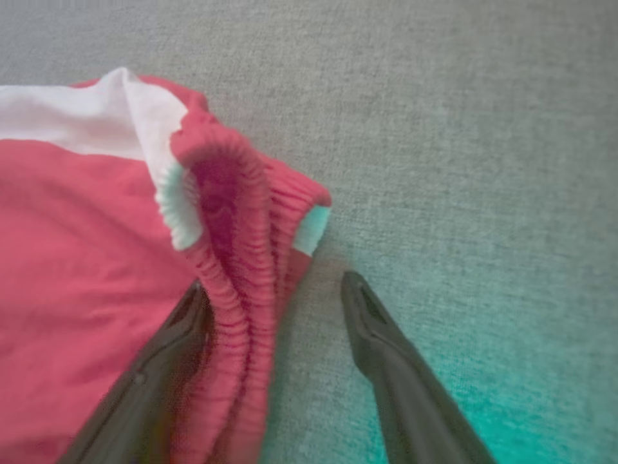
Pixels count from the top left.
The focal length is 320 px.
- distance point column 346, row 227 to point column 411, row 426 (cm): 5.8
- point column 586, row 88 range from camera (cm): 10.4
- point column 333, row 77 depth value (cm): 12.3
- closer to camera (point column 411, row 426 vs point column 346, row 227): point column 411, row 426
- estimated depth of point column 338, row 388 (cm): 8.8
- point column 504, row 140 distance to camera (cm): 10.3
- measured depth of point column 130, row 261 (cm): 9.9
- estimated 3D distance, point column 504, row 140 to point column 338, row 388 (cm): 8.9
